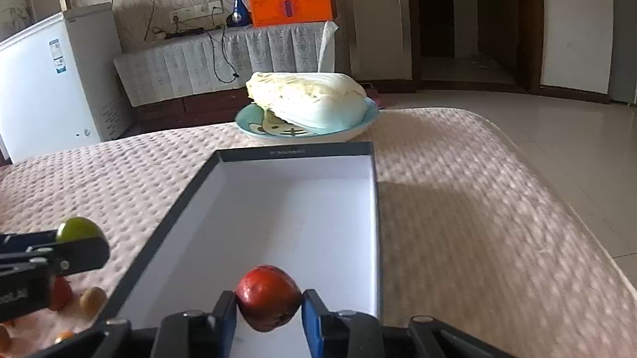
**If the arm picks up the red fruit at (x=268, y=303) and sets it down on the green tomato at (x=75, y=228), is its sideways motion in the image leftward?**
yes

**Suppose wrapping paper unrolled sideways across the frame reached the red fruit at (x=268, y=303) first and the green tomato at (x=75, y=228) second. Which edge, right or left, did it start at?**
right

